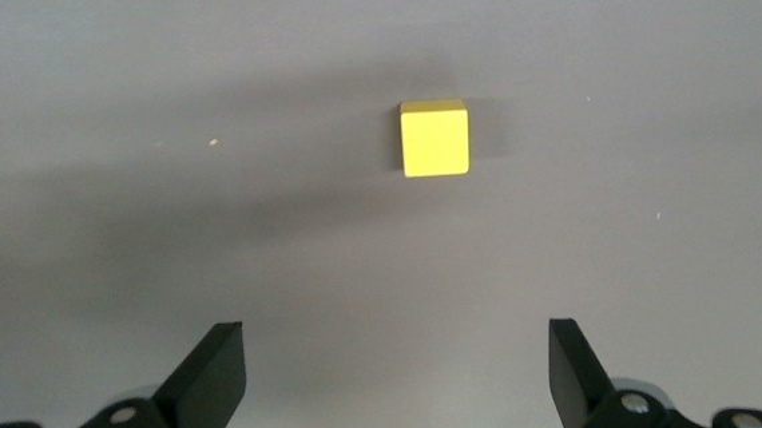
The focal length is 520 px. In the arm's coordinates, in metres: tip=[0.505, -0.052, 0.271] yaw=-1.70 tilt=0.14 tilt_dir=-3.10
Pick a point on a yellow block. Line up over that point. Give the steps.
Yellow block: pixel (435, 139)
Where the gripper would land: (406, 141)
Error right in the picture ≈ 0.022 m
Error up in the picture ≈ 0.001 m
Picture right, in the arm's axes = (cos(yaw), sin(yaw)) = (cos(-1.70), sin(-1.70)) = (-0.129, -0.992)
Picture up, in the arm's axes = (-sin(yaw), cos(yaw)) = (0.992, -0.129)
Move = error right × picture right + error up × picture up = 0.022 × (-0.129, -0.992) + 0.001 × (0.992, -0.129) = (-0.002, -0.022) m
Target = tip + move = (0.505, -0.052) + (-0.002, -0.022) = (0.503, -0.074) m
Length of the move = √((-0.002)² + (-0.022)²) = 0.022 m
Lined up to begin with (within 0.02 m)? 0.022 ≥ 0.02, so no
